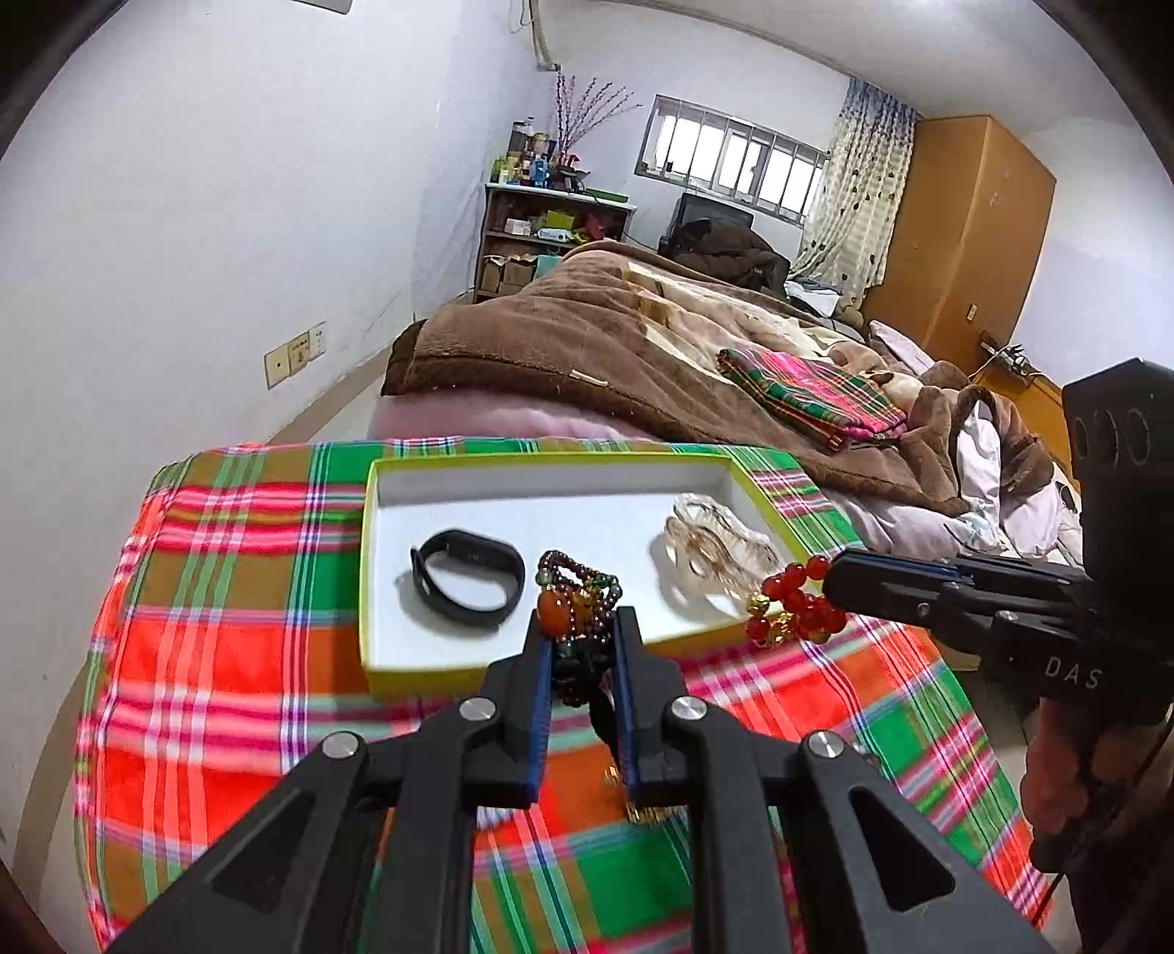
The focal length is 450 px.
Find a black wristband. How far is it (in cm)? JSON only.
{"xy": [467, 548], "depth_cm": 25.2}
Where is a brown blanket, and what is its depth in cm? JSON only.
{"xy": [569, 339], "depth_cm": 51.0}
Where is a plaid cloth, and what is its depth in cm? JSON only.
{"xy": [226, 634], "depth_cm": 18.1}
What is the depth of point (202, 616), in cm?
18.2
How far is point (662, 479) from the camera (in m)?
0.35
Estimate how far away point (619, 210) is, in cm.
191.7
